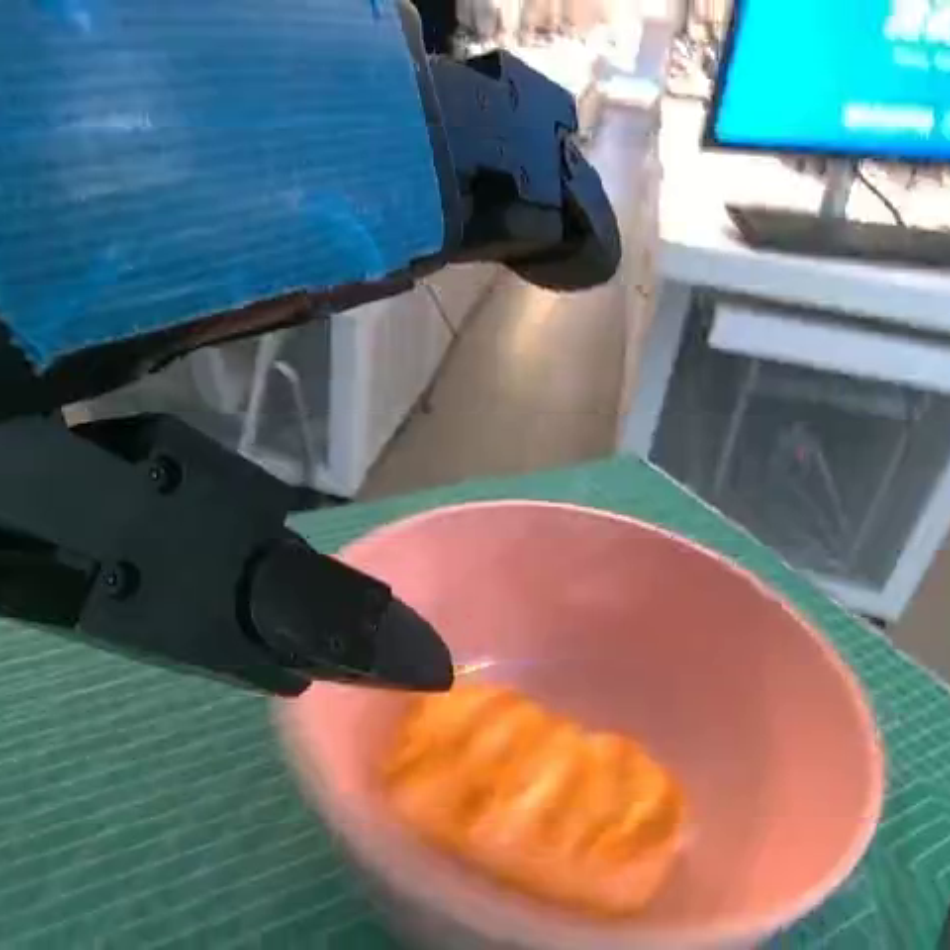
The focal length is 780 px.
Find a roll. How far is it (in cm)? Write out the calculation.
Location: (537, 790)
Endpoints: (394, 742), (677, 856)
Size in pixels = sqrt((677 - 394)^2 + (856 - 742)^2) = 305 px
Physical size: about 9.6 cm
Depth = focal length * physical size / size in pixels = 780 * 9.6 / 305 = 24.6 cm
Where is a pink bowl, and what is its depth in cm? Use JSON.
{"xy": [782, 693], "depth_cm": 29.2}
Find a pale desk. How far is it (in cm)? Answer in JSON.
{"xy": [901, 299], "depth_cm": 91.3}
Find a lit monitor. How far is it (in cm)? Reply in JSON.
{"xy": [871, 78], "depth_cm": 88.9}
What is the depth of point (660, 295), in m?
1.107
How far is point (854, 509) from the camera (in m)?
1.239
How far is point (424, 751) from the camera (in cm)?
25.2
